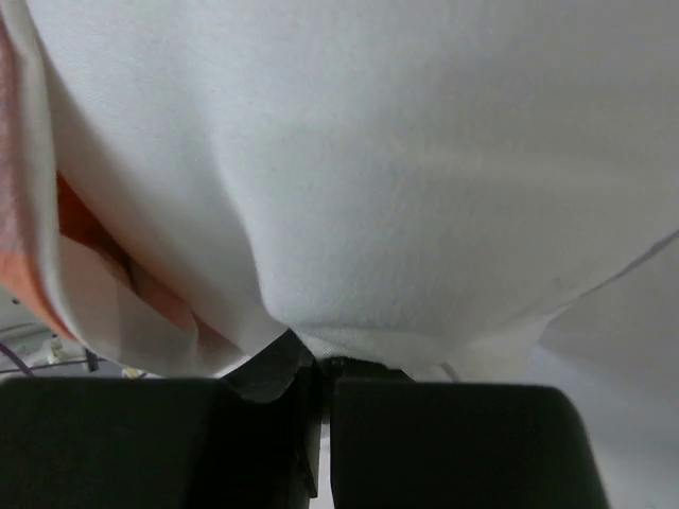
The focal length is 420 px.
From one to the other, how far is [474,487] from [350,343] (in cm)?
6.7

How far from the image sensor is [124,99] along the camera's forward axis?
101 millimetres

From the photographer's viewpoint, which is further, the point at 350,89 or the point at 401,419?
the point at 350,89

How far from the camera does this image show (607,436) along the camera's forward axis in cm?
19.3

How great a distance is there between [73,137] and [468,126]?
10.0 centimetres

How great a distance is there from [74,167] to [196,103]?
0.144ft

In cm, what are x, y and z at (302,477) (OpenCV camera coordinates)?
(-0.8, 3.9, 7.1)

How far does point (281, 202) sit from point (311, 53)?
0.03 meters

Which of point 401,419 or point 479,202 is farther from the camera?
point 479,202

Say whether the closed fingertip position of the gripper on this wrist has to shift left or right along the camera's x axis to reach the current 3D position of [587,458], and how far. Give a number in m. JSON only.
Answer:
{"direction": "right", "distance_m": 0.024}

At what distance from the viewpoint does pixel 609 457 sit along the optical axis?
194mm

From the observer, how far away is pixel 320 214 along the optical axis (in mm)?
98

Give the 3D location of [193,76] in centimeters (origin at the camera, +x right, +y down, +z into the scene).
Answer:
(-3.6, -4.1, 9.6)

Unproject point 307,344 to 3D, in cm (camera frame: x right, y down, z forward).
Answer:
(-1.0, 2.1, 9.5)

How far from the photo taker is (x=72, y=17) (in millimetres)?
92

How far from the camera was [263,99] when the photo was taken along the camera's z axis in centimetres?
9.4

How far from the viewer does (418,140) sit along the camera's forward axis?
9.4 centimetres

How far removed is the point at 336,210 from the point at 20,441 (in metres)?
0.07

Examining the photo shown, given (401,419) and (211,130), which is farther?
(211,130)

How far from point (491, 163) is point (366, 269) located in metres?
0.04

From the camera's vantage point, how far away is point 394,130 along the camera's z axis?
92 mm

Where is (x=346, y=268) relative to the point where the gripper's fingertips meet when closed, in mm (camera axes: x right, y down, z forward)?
(5, -15, -50)

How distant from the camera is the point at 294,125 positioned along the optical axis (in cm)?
9.5

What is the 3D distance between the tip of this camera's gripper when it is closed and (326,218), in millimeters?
58
